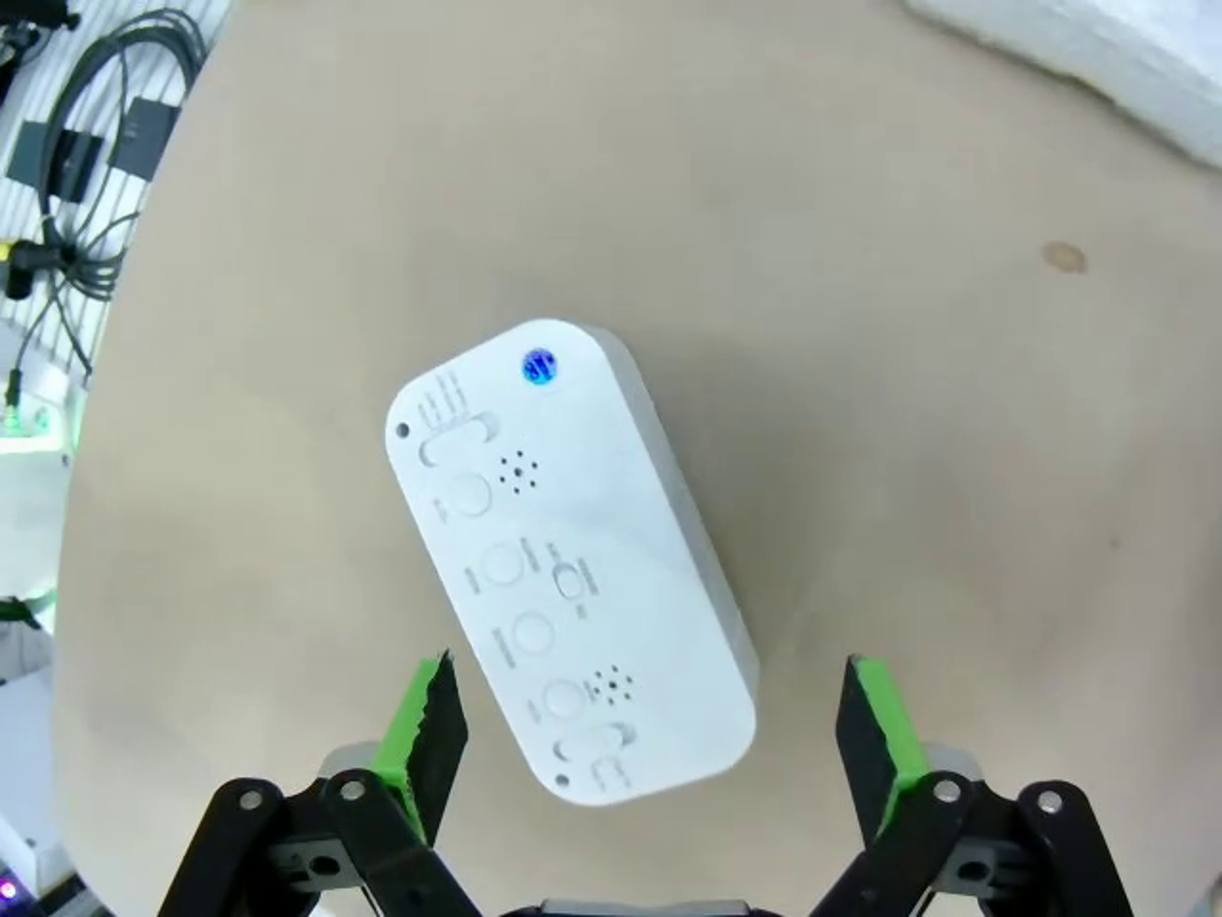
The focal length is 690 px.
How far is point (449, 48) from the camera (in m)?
0.218
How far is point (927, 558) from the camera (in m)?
0.208
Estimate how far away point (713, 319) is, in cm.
21.3
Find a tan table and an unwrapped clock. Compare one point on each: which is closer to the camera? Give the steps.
Tan table: at (917, 383), depth ≈ 20.3 cm
Unwrapped clock: at (569, 562), depth ≈ 18.0 cm
Compare the depths: 18.0 < 20.3
Closer: unwrapped clock
